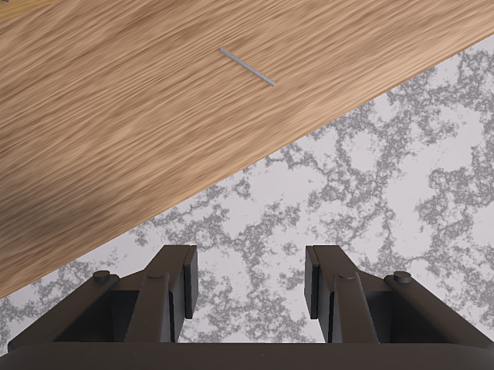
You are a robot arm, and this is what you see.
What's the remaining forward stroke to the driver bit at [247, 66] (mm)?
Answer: The driver bit at [247, 66] is 224 millimeters ahead.
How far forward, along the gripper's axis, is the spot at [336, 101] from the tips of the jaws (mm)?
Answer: Still 221 millimeters.
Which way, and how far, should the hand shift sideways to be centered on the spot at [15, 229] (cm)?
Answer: Looks like 20.6 centimeters left.
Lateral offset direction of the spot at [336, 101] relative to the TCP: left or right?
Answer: That's right.
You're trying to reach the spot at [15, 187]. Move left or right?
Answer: The answer is left.
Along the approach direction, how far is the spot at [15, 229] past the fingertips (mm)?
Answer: 211 millimeters in the pointing direction.
